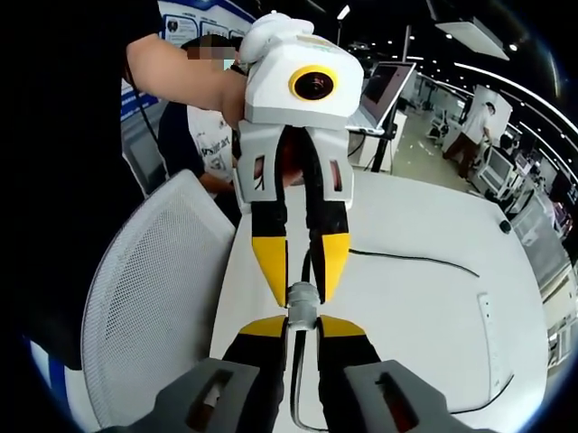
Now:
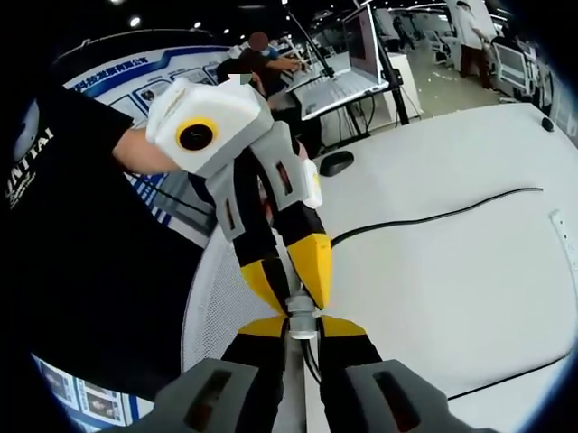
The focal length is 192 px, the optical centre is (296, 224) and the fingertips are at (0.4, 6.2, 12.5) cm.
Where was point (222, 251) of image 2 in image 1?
[164, 208]
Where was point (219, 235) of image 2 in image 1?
[168, 190]
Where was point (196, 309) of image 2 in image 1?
[116, 258]
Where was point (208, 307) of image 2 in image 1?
[128, 258]
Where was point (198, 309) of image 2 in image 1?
[118, 259]
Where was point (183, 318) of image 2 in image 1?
[100, 262]
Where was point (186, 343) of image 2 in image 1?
[95, 292]
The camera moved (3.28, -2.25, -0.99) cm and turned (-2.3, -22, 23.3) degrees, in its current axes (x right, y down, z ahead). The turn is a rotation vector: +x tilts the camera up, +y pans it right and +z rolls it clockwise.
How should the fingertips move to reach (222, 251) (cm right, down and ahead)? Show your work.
Same point in image 1: (164, 208)
Lens distortion: too large to triangulate
Depth: about 31.8 cm
Right of the camera: about -12.9 cm
Down from the camera: about 4.8 cm
Offset = (right, down, depth) - fingertips = (-12.9, 4.8, 31.8) - (0.4, 6.2, 12.5) = (-13.3, -1.4, 19.3) cm
Between the fingers? no
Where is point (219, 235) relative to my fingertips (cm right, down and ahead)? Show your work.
Same point in image 1: (168, 190)
Lens distortion: too large to triangulate
Depth: about 32.1 cm
Right of the camera: about -13.7 cm
Down from the camera: about 2.1 cm
Offset = (right, down, depth) - fingertips = (-13.7, 2.1, 32.1) - (0.4, 6.2, 12.5) = (-14.1, -4.1, 19.6) cm
Between the fingers? no
